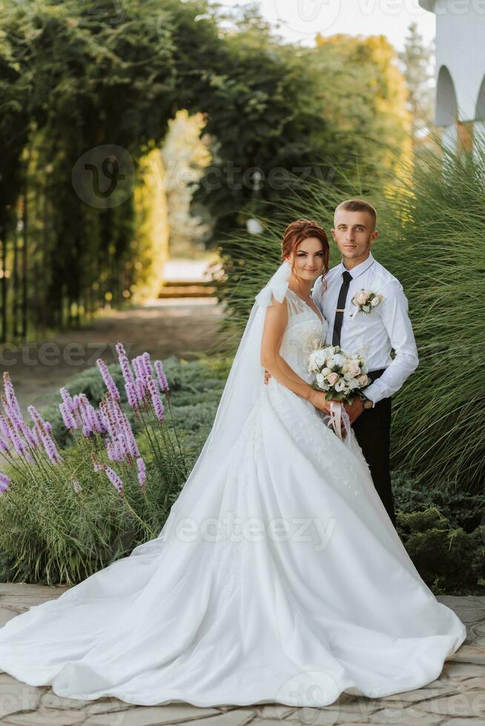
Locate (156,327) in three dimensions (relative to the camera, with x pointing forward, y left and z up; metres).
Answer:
(12.94, 1.25, 0.51)

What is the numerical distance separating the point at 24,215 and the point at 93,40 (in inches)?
112

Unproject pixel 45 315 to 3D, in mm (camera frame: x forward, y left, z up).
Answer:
(12344, 2736, 665)

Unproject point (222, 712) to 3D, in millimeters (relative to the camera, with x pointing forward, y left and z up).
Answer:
(2852, 65, -1122)

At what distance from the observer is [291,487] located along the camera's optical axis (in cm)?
331

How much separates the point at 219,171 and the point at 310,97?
1.23m

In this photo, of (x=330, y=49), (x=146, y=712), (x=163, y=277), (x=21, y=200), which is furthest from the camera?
(x=163, y=277)

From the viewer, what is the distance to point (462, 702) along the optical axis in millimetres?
2918

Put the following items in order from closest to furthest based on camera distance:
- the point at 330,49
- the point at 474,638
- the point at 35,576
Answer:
the point at 474,638 < the point at 35,576 < the point at 330,49

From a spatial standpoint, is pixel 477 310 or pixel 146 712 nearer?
pixel 146 712

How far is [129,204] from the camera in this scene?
1563 centimetres

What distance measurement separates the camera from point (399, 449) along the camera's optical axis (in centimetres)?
475

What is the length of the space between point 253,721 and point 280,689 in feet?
0.53

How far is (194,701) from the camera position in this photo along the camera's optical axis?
2.87m

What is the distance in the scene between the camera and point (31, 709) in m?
2.88

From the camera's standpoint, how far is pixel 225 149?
30.8ft

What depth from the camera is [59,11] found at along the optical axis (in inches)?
351

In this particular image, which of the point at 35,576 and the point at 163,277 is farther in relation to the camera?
the point at 163,277

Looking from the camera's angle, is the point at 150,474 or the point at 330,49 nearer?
the point at 150,474

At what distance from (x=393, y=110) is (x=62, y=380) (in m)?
6.44

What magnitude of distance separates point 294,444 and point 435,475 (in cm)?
164

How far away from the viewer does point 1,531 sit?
420 cm

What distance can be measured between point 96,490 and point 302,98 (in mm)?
6130
